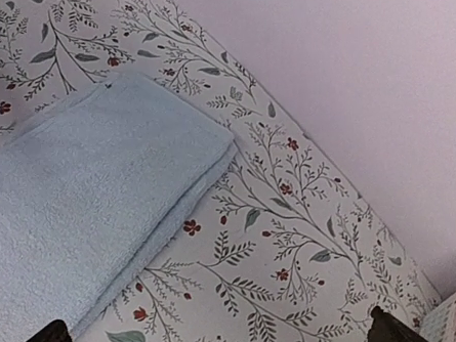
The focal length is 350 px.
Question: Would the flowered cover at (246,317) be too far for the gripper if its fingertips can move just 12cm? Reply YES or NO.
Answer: YES.

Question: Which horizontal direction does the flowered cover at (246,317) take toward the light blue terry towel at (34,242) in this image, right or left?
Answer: Left.

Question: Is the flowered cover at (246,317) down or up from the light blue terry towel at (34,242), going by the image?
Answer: Down.

